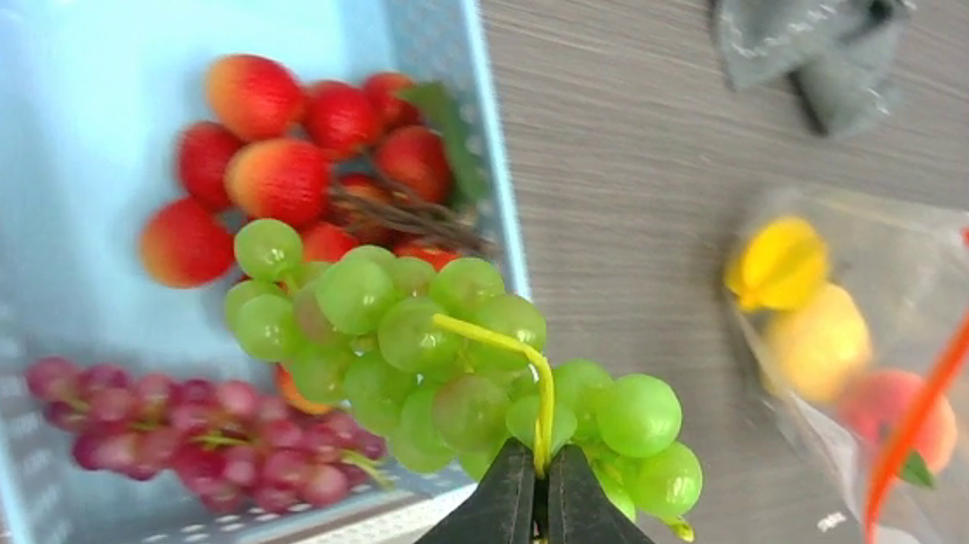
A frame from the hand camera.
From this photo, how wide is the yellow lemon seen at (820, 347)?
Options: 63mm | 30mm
63mm
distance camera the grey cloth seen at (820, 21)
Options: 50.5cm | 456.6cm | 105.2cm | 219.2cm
50.5cm
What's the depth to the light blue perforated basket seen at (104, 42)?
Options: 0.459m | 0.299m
0.299m
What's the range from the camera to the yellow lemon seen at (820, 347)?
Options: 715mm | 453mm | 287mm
453mm
